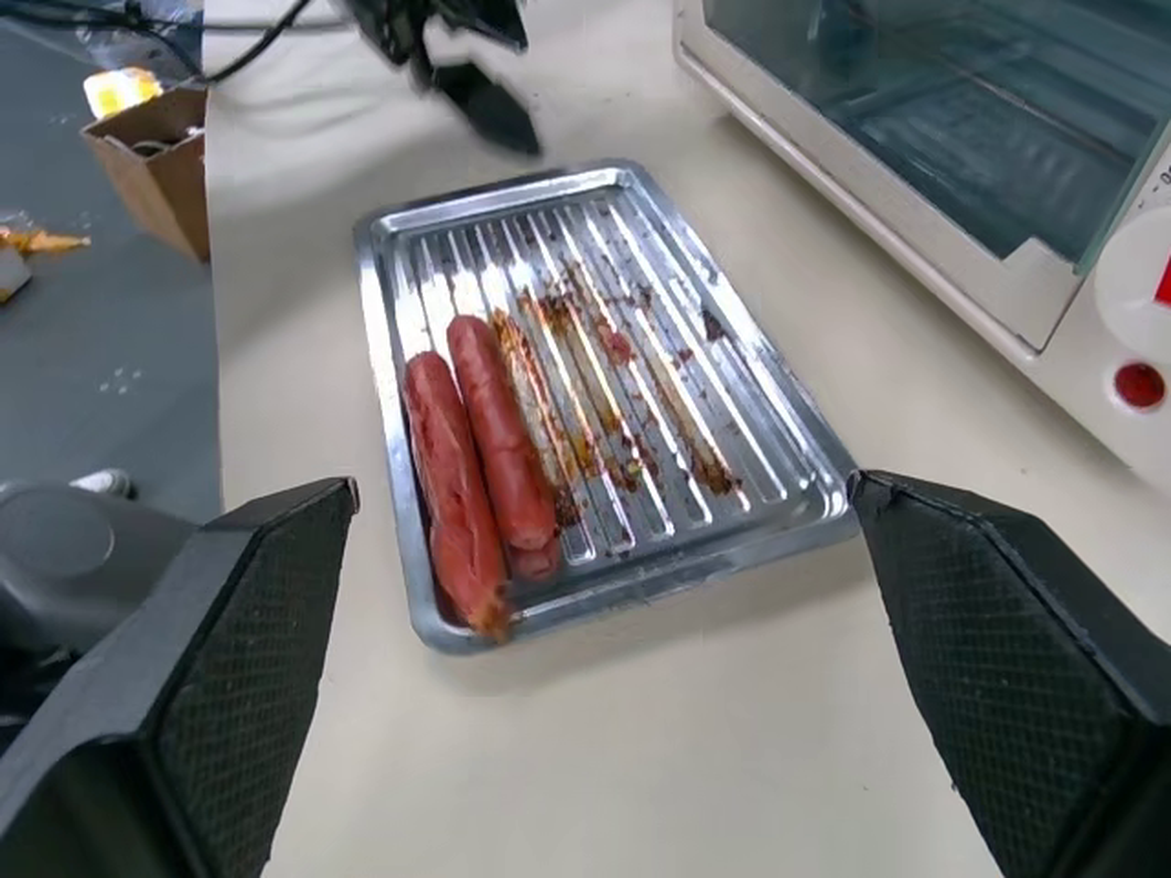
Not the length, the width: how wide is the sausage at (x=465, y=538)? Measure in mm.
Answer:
18 millimetres
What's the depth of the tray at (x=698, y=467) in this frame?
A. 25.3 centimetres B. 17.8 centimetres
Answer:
A
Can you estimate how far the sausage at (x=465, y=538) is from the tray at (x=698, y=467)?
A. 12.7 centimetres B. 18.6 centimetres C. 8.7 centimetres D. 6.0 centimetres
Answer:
C
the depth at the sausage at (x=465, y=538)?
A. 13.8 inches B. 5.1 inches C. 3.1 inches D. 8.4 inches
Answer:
D
